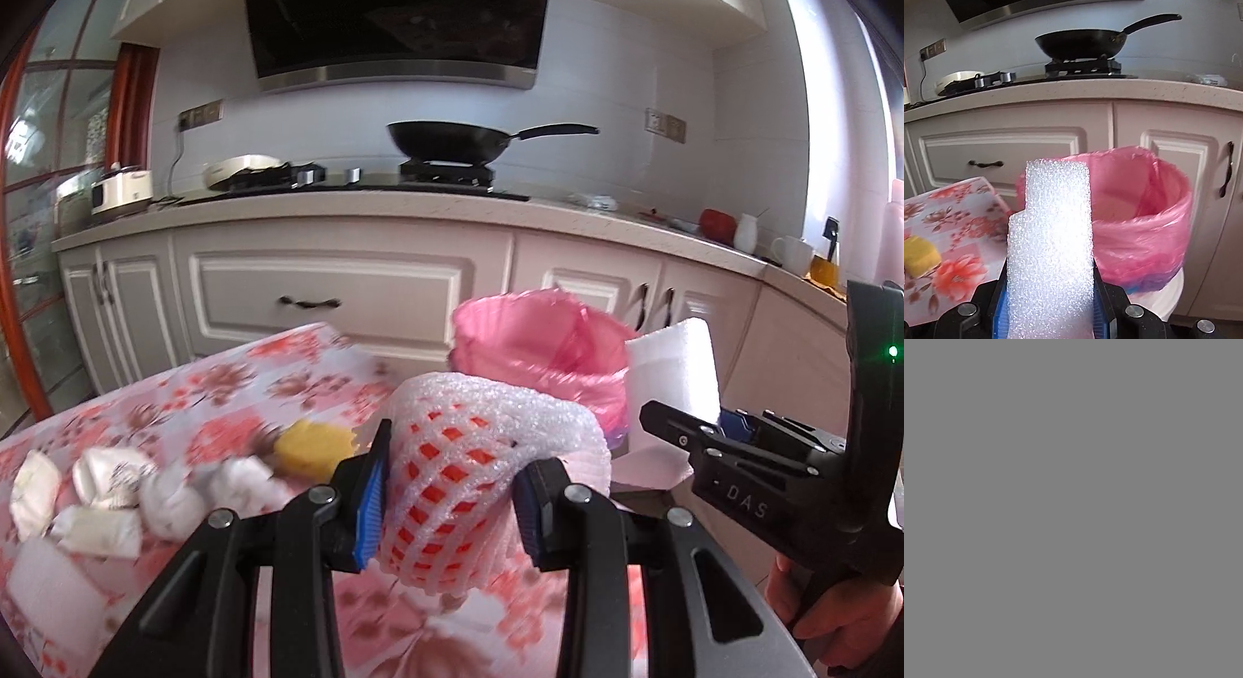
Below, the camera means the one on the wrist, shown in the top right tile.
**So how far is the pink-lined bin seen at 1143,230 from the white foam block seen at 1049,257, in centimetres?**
16 centimetres

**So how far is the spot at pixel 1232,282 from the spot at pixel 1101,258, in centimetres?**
58 centimetres

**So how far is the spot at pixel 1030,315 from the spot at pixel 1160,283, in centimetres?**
24 centimetres

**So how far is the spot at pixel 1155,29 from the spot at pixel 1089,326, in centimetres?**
107 centimetres

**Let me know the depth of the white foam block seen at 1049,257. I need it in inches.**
4 inches

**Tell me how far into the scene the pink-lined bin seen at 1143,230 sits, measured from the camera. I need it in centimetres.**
23 centimetres

